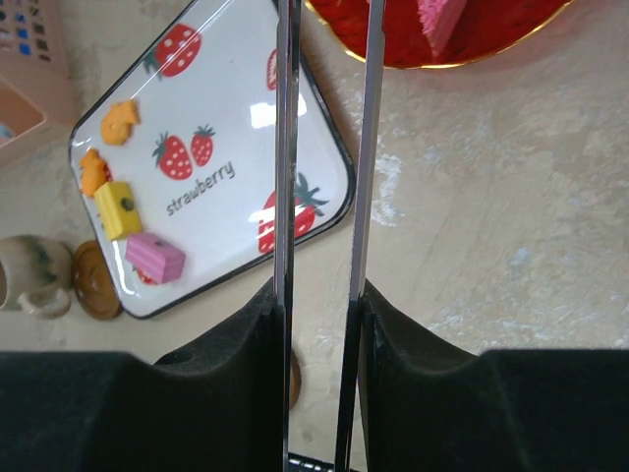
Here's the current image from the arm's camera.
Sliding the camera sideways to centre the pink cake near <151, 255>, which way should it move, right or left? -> Left.
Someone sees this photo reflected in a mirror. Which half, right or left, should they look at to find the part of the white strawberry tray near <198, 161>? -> Right.
